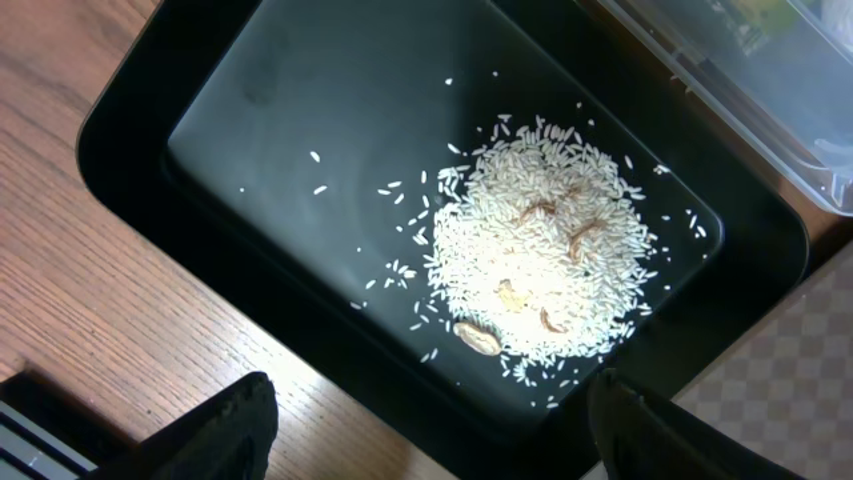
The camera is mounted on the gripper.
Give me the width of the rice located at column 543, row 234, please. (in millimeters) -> 121
